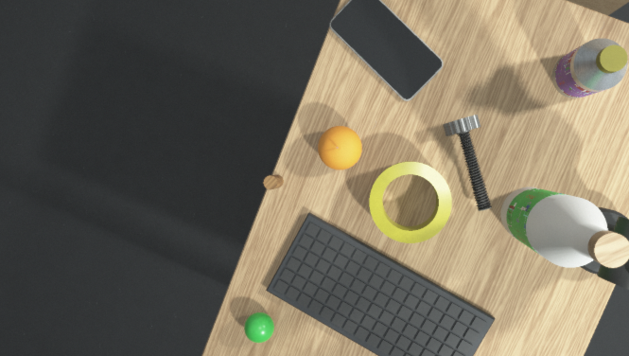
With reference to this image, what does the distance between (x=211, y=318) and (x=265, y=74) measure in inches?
27.81

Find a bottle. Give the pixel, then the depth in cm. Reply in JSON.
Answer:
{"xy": [563, 228], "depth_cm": 54.0}

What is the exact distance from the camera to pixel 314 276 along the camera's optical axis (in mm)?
791

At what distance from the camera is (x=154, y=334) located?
161.6cm

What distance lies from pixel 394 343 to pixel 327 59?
0.42 m

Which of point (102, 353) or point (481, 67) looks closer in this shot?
point (481, 67)

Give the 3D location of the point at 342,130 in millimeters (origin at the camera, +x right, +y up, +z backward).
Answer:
(39, 64, -747)

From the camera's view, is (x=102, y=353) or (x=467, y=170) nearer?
(x=467, y=170)

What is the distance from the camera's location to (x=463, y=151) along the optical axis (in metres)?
0.77

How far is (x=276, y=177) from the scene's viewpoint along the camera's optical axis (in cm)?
77.5

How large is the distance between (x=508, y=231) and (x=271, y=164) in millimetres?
892

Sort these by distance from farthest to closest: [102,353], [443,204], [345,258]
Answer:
[102,353]
[345,258]
[443,204]

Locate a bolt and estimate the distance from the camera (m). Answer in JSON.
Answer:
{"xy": [470, 156], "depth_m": 0.739}

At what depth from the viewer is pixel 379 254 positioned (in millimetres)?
780

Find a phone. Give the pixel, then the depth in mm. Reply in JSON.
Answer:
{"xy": [386, 44], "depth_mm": 772}

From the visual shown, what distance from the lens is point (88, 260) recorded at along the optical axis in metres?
1.64

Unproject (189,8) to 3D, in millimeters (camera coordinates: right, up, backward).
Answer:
(-347, 471, -1564)

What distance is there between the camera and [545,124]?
752mm

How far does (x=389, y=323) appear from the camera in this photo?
77.7cm

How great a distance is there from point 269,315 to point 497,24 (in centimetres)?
52.3
